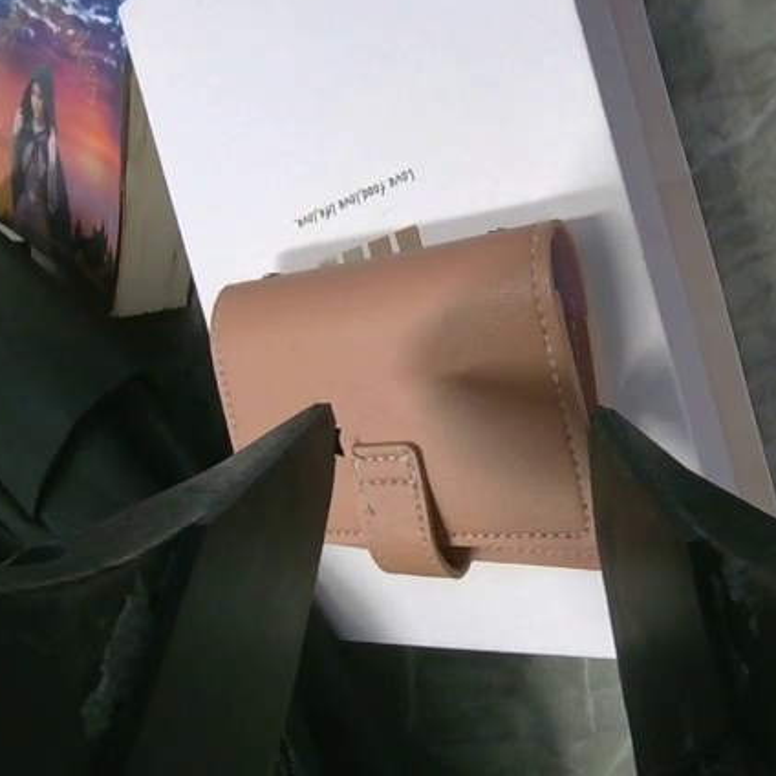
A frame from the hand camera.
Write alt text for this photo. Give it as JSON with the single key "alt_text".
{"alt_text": "Dark gripper jaws around a tan stitched leather-look case lying on a white box, with a colourful book at the left."}
Along the tool's pointing axis, how far past the tip is the cloudy cover near (46, 99)? [cm]
About 18.2cm, forward only.
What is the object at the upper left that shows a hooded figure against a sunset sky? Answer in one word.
Book
Forward gap along the tool axis between gripper tips and the white rectangular book near (379, 99)? [cm]
Roughly 8.1cm ahead of the tips.
how far is the flat tan leather wallet near (416, 365) in front of gripper along the direction its pointing
[cm]
About 1.6cm.
Relative to where the hand is now, is the cloudy cover near (46, 99) left or right?
Looks like left.
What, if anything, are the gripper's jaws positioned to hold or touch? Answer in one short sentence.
The jaws are positioned around a tan leather-look case with a strap closure.
